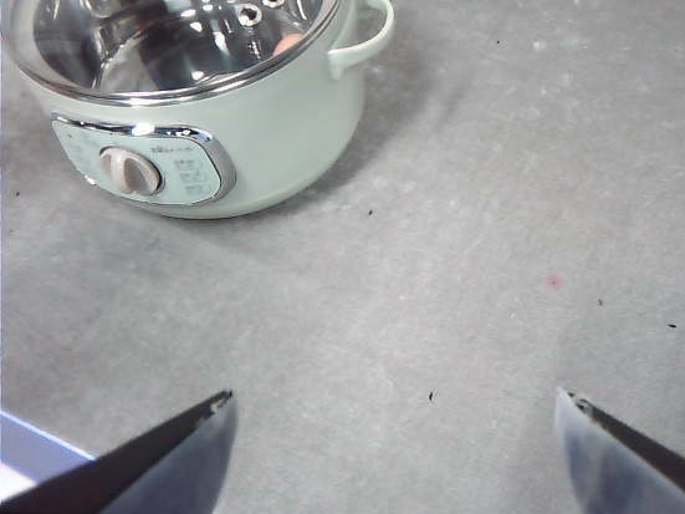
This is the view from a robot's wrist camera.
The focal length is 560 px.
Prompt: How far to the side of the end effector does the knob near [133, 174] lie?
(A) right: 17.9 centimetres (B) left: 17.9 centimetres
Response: B

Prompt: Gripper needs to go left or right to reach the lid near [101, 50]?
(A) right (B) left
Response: B

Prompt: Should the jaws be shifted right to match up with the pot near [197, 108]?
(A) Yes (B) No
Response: B

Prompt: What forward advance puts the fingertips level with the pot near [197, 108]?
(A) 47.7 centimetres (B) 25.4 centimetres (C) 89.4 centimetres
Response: B

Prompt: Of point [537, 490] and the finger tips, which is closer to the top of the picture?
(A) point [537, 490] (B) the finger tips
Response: B

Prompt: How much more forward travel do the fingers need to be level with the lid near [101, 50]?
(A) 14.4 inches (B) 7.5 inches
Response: A

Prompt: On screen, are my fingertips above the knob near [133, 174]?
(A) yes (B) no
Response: B

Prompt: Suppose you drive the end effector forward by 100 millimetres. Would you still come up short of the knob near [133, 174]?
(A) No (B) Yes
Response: B

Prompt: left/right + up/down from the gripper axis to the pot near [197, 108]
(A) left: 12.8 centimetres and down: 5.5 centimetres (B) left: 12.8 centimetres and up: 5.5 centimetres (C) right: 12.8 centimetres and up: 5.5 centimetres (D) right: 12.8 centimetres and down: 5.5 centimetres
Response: B

